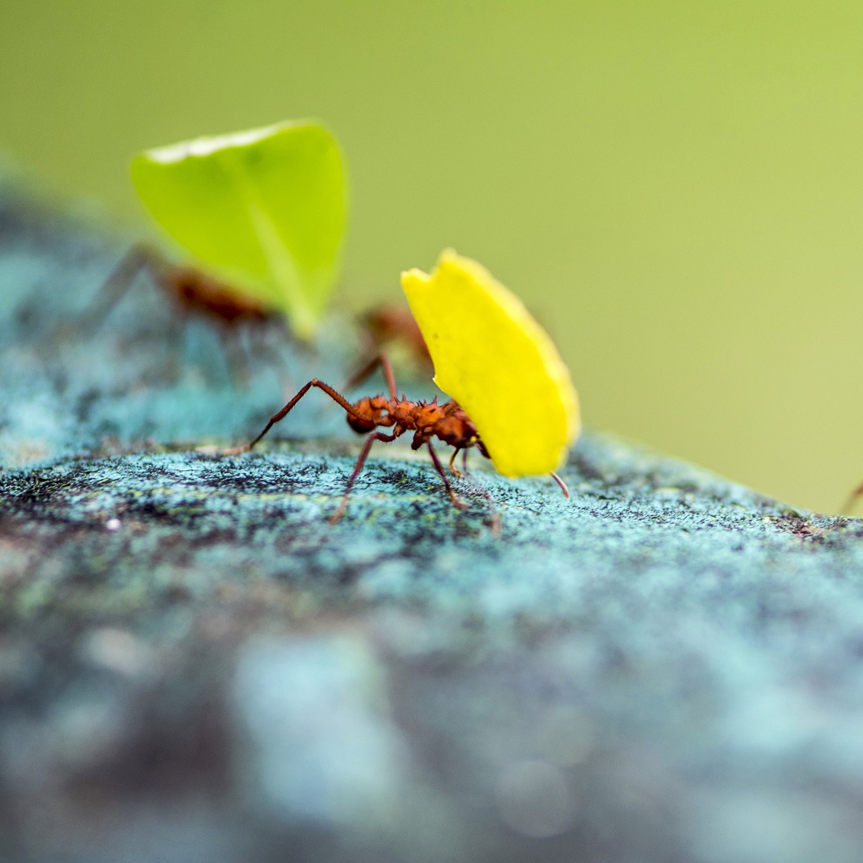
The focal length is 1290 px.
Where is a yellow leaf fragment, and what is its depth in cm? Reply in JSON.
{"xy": [496, 364], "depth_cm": 5.2}
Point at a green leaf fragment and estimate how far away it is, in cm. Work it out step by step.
Pixel: (256, 211)
Endpoints: (156, 147), (339, 268)
Apparent span = √((339 − 156)² + (268 − 147)²) = 219 px
Physical span ≈ 1.2 cm
Depth = focal length × physical span ÷ apparent span = 1290 × 1.2 ÷ 219 = 7.1 cm
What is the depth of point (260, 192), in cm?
6.9
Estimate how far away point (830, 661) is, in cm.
4.5
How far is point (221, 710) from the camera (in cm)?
4.2
